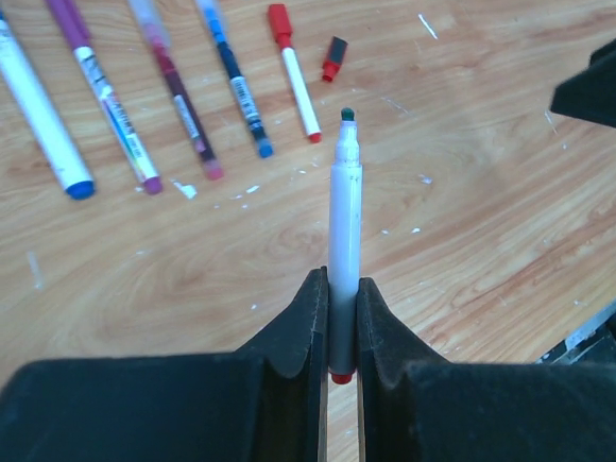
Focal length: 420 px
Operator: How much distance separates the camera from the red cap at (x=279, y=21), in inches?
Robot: 11.8 inches
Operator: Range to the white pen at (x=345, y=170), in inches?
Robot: 4.5 inches
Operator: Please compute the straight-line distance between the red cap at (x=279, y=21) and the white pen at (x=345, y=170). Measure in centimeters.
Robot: 23.6 centimeters
